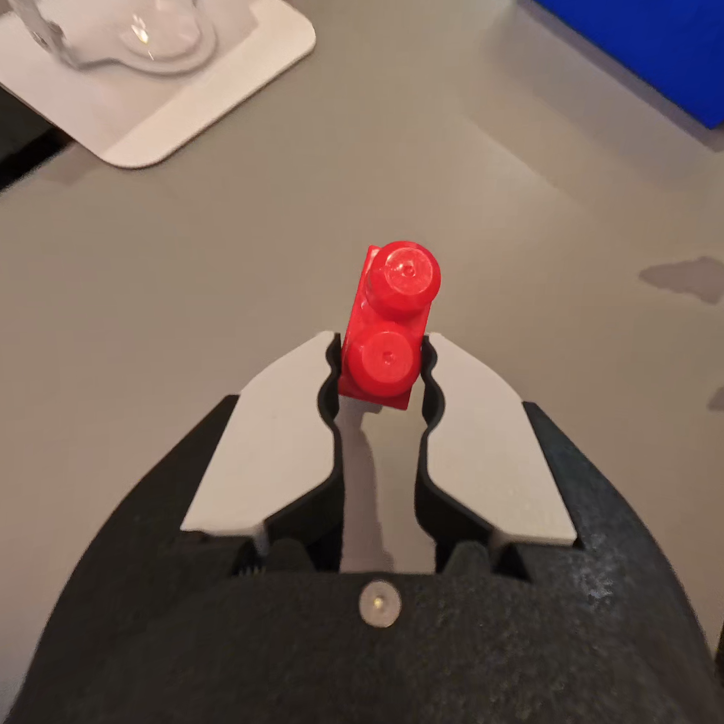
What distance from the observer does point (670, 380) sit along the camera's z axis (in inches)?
10.81

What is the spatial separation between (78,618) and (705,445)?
380 millimetres

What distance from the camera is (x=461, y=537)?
0.07 metres

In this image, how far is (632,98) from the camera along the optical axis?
0.36 metres

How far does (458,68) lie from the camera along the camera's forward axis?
0.34 metres

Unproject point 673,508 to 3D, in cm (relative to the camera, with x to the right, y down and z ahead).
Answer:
(23.3, 11.0, 24.6)

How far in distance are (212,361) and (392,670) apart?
0.23 metres

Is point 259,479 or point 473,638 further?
point 259,479

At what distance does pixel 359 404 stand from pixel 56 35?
0.34 metres

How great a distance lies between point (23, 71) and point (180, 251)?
0.18 metres

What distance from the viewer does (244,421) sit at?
8.6 centimetres

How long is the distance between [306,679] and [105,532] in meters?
0.04

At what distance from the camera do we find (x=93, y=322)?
9.39 inches

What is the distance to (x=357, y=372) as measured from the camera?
121 millimetres

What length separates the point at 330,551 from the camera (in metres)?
0.22

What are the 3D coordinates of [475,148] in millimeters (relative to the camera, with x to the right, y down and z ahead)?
(105, -195, 316)

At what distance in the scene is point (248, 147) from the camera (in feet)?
0.95

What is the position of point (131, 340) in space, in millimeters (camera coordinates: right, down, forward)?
(-149, -13, 238)

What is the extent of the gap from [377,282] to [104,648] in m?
0.11
